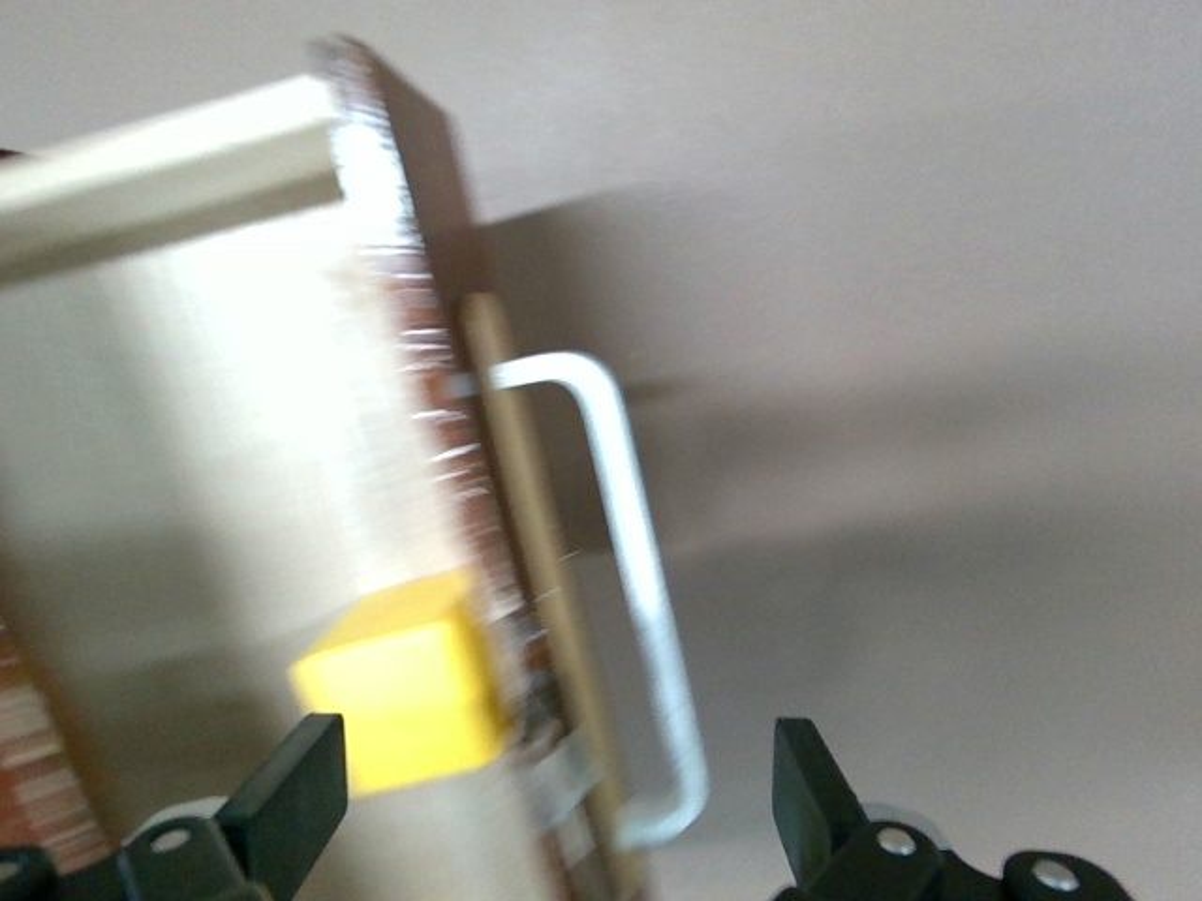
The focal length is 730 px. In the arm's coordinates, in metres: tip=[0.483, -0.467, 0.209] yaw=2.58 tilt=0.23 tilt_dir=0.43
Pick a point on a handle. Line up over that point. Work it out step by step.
Handle: pixel (652, 821)
Where the gripper would land: (640, 463)
Offset right in the image ≈ 0.016 m
Offset up in the image ≈ -0.074 m
Image right, in the arm's axes = (cos(yaw), sin(yaw)) = (cos(2.58), sin(2.58)) = (-0.846, 0.533)
Image up, in the arm's axes = (-sin(yaw), cos(yaw)) = (-0.533, -0.846)
Move = offset right × image right + offset up × image up = 0.016 × (-0.846, 0.533) + (-0.074) × (-0.533, -0.846) = (0.026, 0.071) m
Goal = tip + move = (0.483, -0.467) + (0.026, 0.071) = (0.509, -0.396) m
Length of the move = √(0.026² + 0.071²) = 0.076 m
Lined up before moving (within 0.02 m)? 0.076 ≥ 0.02, so no
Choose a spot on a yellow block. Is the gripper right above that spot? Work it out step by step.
Yellow block: pixel (402, 667)
Where the gripper would land: (640, 463)
Offset right in the image ≈ -0.058 m
Offset up in the image ≈ -0.014 m
Image right, in the arm's axes = (cos(yaw), sin(yaw)) = (cos(2.58), sin(2.58)) = (-0.846, 0.533)
Image up, in the arm's axes = (-sin(yaw), cos(yaw)) = (-0.533, -0.846)
Move = offset right × image right + offset up × image up = -0.058 × (-0.846, 0.533) + (-0.014) × (-0.533, -0.846) = (0.057, -0.019) m
Goal = tip + move = (0.483, -0.467) + (0.057, -0.019) = (0.540, -0.486) m
Length of the move = √(0.057² + (-0.019)²) = 0.060 m
Lined up (within 0.02 m)? 0.060 ≥ 0.02, so no
